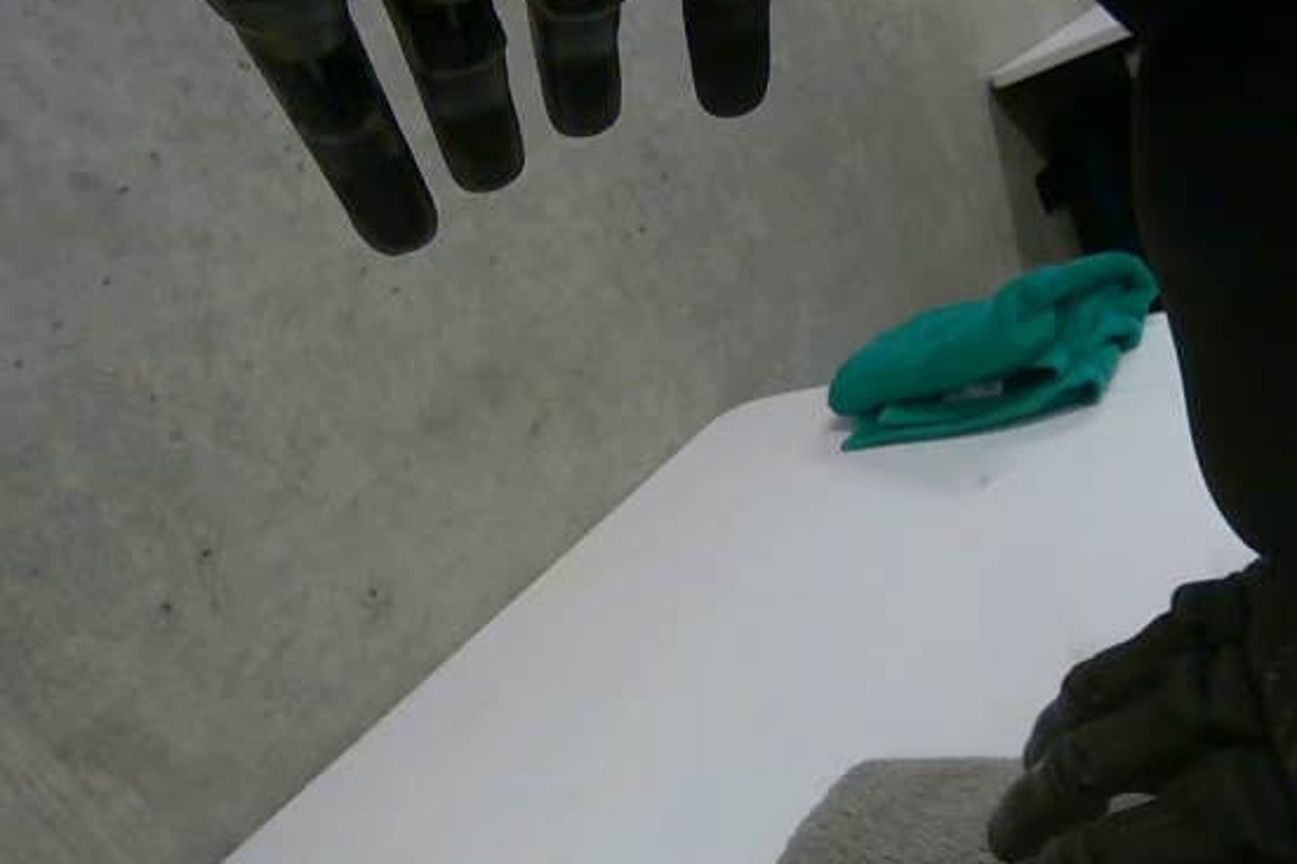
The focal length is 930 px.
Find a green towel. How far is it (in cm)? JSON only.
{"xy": [970, 366], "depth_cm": 64.3}
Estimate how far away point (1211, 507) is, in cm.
46.9
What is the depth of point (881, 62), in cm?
135.1
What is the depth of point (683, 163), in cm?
99.7
